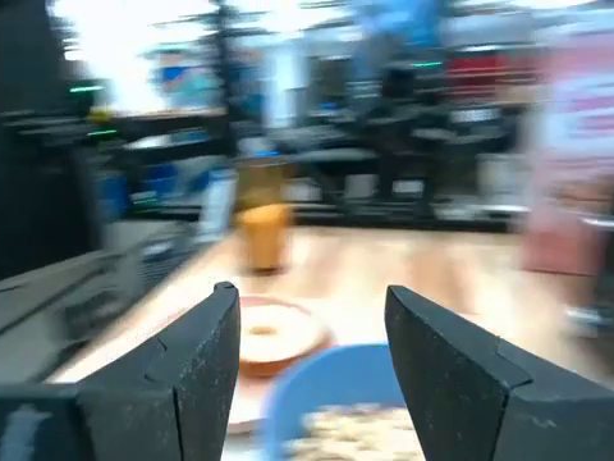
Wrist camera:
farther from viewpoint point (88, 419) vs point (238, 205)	point (238, 205)
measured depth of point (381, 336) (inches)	18
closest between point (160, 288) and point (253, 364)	point (253, 364)
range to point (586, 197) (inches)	22
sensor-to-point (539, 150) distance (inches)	22
